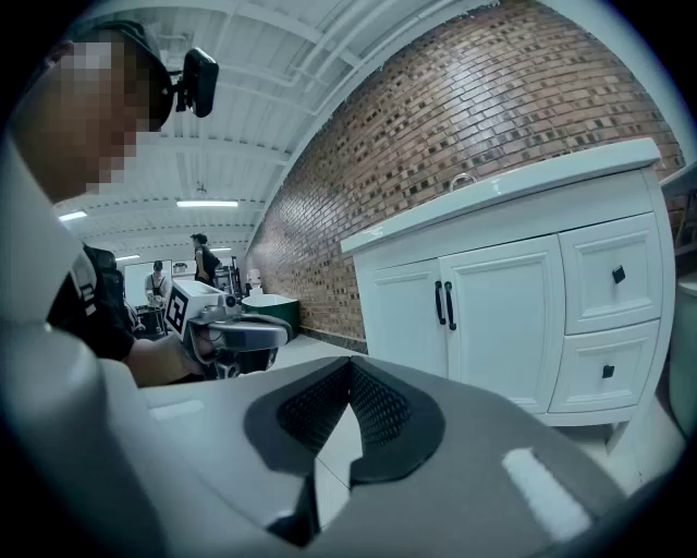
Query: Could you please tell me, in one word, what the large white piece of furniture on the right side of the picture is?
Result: Cabinet.
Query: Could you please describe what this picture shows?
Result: A fisheye view from a gripper shows a room with a brick wall, a white cabinet, and a person on the left wearing a cap with a device attached, with other people in the background.
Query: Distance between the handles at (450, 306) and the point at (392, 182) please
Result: About 0.91 m
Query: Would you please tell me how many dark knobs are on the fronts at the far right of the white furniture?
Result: There are two dark knobs.
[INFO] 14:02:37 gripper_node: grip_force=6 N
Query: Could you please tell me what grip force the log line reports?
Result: The log line reports a grip force of 6 N.
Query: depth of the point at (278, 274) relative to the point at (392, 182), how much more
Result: About 2.05 m
